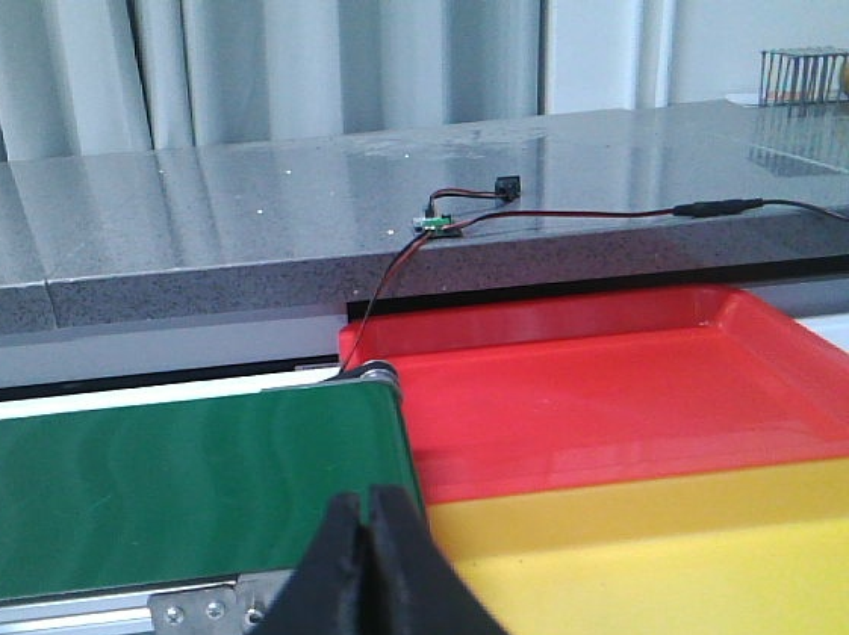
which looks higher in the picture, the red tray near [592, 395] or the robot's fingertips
the red tray near [592, 395]
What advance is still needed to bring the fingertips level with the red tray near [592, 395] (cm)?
38.4 cm
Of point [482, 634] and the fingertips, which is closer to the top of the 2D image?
the fingertips
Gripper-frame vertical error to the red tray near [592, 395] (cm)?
down: 14.7 cm
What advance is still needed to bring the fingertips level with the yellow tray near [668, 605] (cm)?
18.3 cm
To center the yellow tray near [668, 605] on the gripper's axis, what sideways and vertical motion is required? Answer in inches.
right: 5.4 in / down: 6.4 in
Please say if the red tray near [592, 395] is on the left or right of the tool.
right
